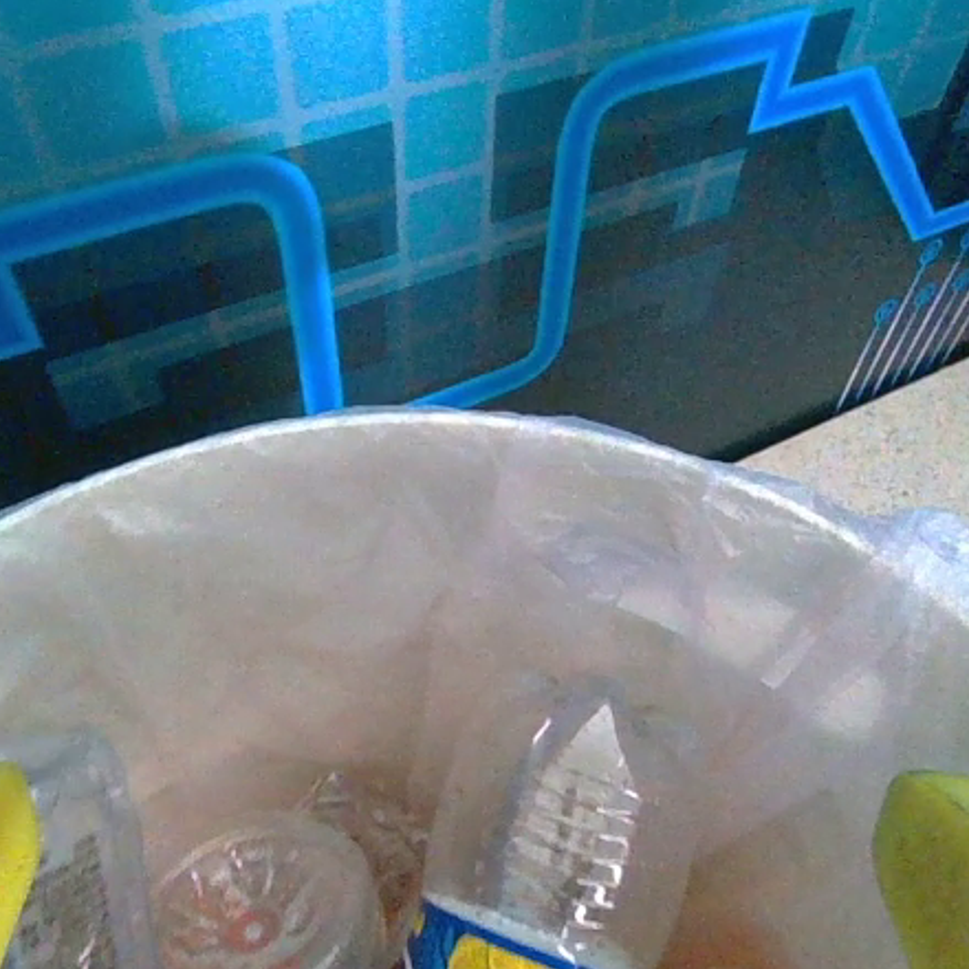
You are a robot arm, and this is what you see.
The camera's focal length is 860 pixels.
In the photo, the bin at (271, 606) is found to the left of the gripper.
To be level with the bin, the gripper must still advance 4.3 inches.
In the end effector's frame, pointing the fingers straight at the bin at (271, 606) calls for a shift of 1.8 inches left and 1.9 inches down.
